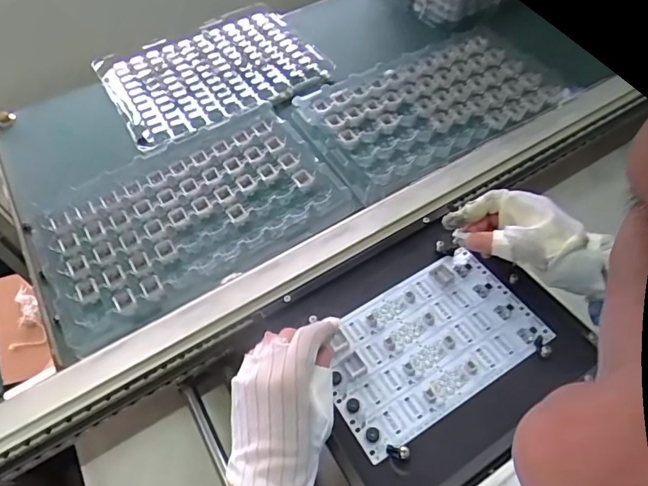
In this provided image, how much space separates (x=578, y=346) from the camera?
1.428 feet

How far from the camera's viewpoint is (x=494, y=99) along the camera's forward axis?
63.6 cm

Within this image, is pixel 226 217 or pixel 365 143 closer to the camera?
pixel 226 217

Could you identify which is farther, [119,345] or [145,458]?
[145,458]

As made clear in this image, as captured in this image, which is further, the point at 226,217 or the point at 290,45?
the point at 290,45

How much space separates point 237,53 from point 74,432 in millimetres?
571

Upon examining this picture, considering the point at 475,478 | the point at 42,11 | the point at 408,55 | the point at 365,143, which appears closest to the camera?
the point at 475,478

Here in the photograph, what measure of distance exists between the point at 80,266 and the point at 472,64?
58.6 centimetres

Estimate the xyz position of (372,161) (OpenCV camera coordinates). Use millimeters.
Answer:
(60, -101, 580)

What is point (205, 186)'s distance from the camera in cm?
57.2

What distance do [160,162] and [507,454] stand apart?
49.8cm

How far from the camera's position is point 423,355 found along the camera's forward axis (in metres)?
0.44

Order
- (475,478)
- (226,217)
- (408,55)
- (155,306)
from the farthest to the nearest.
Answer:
(408,55), (226,217), (155,306), (475,478)

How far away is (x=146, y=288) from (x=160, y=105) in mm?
302

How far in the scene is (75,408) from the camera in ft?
1.44

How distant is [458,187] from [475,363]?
8.68 inches

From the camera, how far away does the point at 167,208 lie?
1.820ft

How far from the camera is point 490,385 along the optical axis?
0.42m

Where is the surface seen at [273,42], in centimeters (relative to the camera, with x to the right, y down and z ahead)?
(-8.2, -32.4, 75.7)

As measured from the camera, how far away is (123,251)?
52.8 cm

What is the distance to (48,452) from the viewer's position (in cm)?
45.5

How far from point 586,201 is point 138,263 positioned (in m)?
0.62

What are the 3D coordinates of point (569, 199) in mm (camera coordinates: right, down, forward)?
(362, -64, 689)
